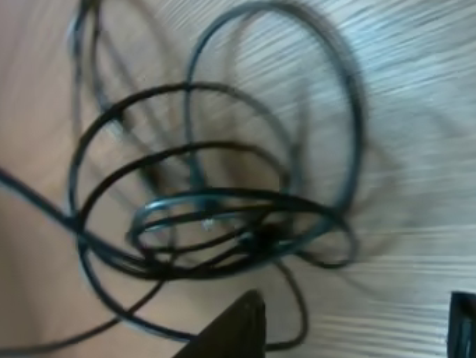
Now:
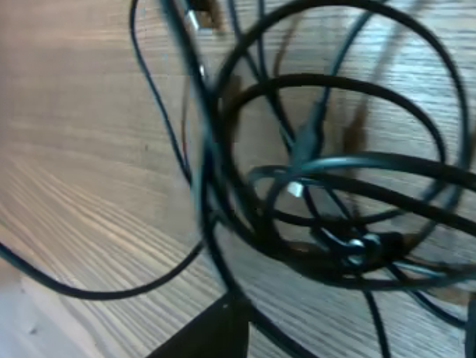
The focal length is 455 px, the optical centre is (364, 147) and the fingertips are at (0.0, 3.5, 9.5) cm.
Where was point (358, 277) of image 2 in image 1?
[260, 261]
